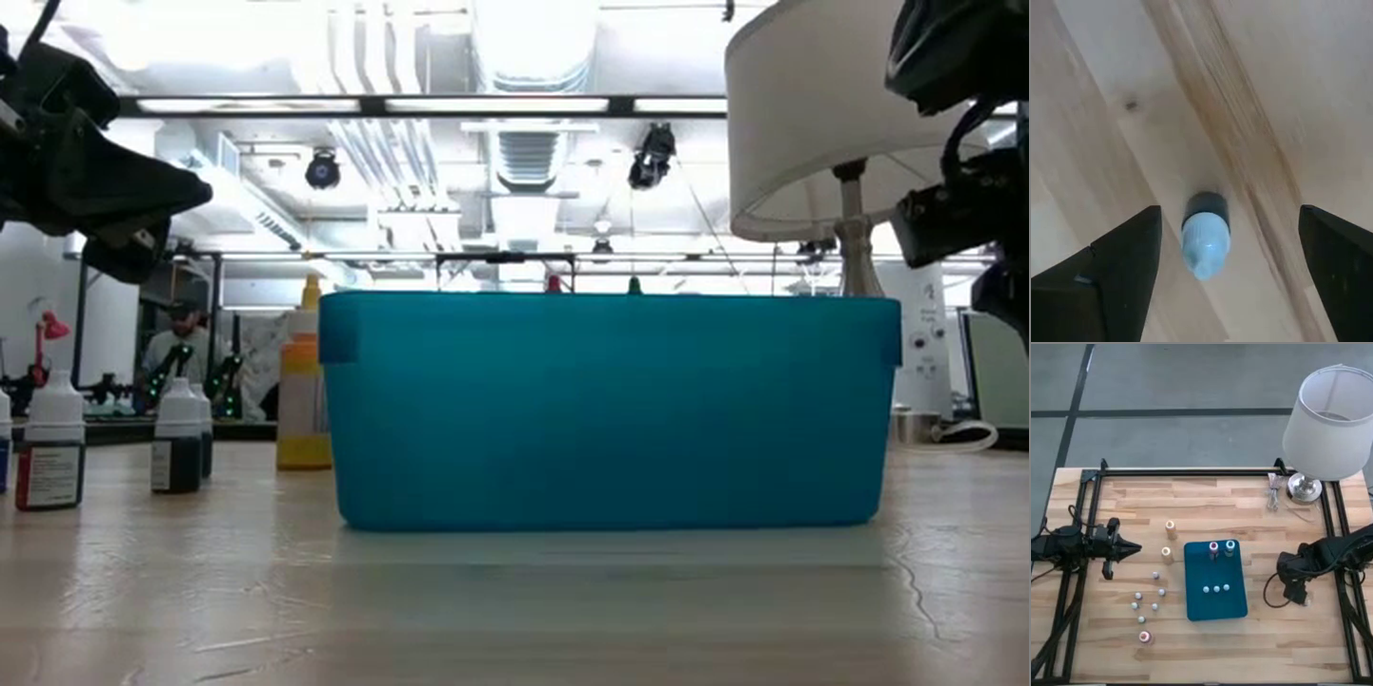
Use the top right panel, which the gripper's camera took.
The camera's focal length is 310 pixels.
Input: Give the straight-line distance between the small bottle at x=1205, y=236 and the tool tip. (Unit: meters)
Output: 0.014m
